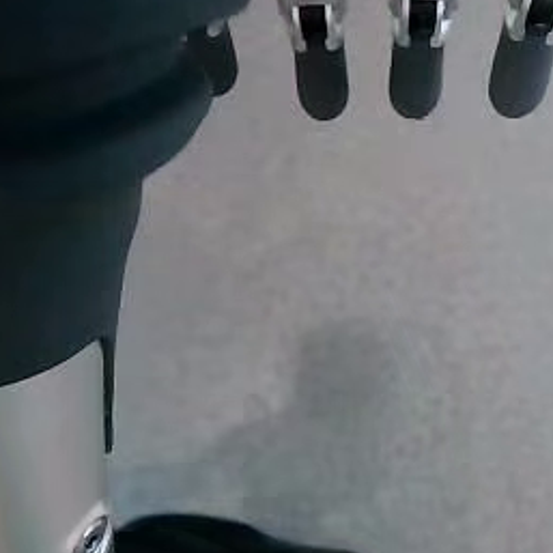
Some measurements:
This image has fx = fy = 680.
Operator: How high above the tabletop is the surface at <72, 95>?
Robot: It's 19.2 in up.
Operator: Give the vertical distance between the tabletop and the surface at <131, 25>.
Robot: Its height is 19.4 in.
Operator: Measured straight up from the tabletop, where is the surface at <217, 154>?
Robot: It's 0.0 in up.
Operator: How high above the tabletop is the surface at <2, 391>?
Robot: Its height is 17.9 in.
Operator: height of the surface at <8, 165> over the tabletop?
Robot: It's 19.1 in up.
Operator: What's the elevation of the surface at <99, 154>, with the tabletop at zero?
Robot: Its height is 19.0 in.
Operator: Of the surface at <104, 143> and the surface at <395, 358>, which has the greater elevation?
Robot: It's the surface at <104, 143>.
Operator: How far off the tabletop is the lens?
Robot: It's 21.7 in up.
